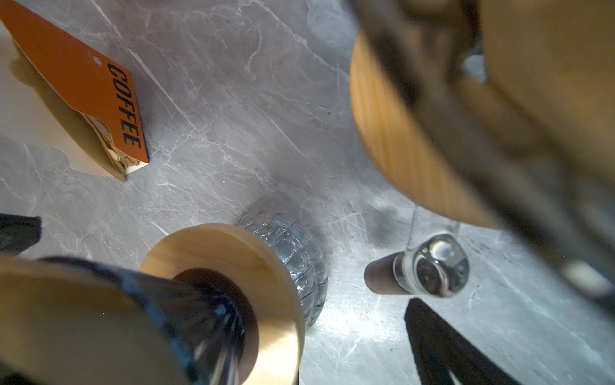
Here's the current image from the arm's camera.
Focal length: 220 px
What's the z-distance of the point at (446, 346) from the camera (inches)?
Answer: Looks like 2.8 in.
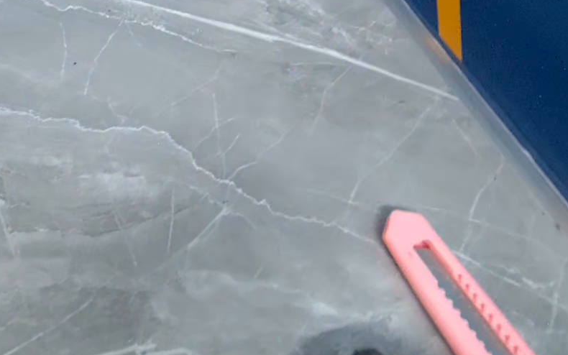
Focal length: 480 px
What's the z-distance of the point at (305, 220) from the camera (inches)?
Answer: Looks like 10.7 in.
